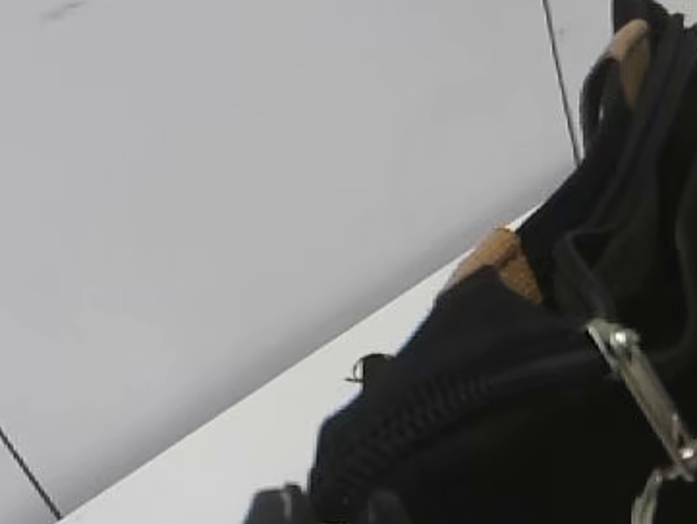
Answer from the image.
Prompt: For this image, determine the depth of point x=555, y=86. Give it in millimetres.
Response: 580

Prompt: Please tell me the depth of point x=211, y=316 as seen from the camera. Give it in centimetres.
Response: 50.3

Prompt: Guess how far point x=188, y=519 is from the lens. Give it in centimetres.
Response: 44.3

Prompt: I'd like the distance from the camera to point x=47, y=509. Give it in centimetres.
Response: 48.3

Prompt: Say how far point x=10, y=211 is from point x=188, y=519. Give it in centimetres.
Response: 16.4

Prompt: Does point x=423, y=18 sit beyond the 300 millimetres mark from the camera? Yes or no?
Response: Yes.

